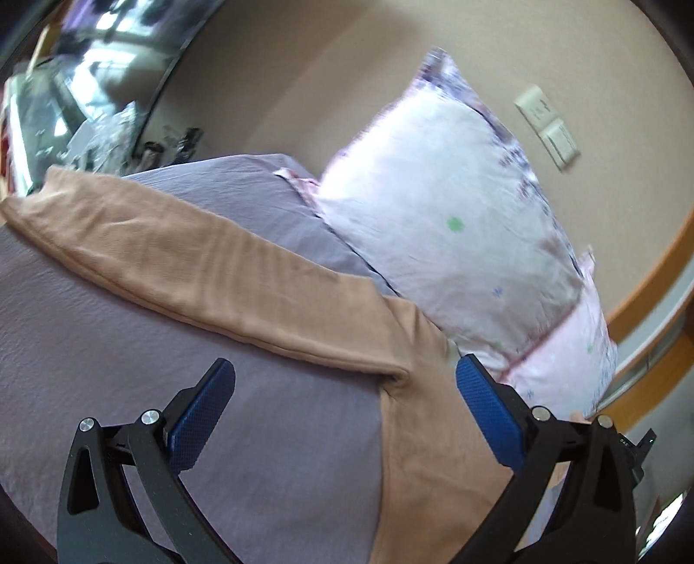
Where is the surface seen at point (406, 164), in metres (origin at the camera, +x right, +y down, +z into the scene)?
(0.084, -0.157, 0.323)

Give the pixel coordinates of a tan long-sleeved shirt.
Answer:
(434, 434)

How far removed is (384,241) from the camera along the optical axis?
1.166 ft

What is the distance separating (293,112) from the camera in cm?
47.5

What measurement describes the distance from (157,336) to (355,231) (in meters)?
0.284

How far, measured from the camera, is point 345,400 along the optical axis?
0.671 feet

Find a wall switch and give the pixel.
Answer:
[552,129]

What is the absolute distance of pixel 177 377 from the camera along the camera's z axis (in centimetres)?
12.1

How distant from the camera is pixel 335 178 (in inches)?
14.09

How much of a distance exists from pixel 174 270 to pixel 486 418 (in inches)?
7.26

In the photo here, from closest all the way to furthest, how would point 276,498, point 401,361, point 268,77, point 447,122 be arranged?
point 276,498
point 401,361
point 447,122
point 268,77

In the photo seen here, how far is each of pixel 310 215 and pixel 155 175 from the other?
20.3 centimetres

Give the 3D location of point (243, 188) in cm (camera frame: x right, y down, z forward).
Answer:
(-11.2, -10.8, 27.5)

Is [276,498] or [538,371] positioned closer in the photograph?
[276,498]

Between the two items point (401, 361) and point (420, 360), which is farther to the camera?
point (420, 360)

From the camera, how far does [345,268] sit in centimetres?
33.1

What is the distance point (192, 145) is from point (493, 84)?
695mm

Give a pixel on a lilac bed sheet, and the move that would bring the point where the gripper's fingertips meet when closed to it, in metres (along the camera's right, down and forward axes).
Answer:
[260,434], offset (-0.049, 0.056, 0.008)

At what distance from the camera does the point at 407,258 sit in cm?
35.8

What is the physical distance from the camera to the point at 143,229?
0.142 meters
